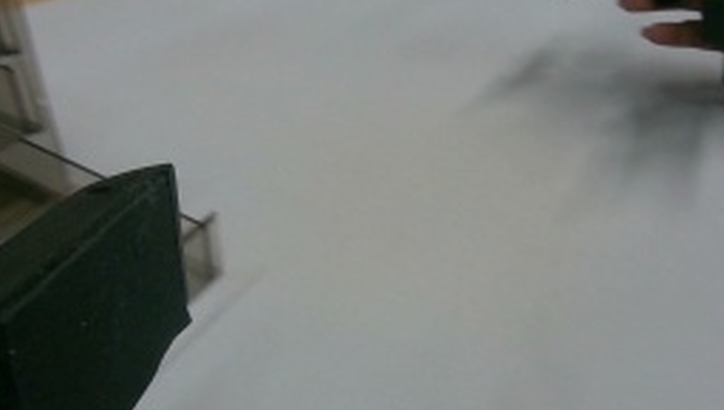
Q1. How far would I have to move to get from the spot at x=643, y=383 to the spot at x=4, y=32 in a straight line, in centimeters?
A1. About 26.0 cm apart.

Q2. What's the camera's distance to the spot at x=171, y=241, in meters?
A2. 0.088 m from the camera.

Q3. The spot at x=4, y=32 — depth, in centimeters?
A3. Roughly 22.8 cm from the viewpoint.

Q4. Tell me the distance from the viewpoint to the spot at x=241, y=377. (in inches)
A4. It's 8.4 in away.

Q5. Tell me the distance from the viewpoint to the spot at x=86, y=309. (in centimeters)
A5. It's about 7.1 cm away.

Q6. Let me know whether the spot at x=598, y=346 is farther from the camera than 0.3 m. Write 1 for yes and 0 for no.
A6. 0

